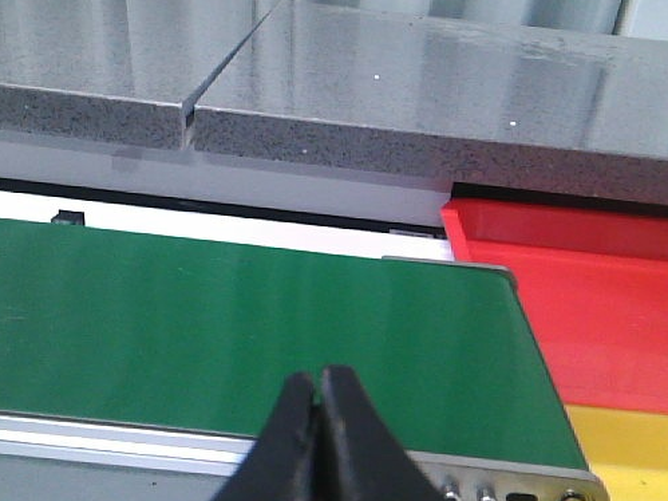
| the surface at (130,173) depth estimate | 54.8 cm |
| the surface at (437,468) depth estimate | 24.0 cm |
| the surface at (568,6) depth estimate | 99.8 cm |
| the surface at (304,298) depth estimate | 32.8 cm |
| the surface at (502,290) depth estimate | 35.4 cm |
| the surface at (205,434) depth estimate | 24.4 cm |
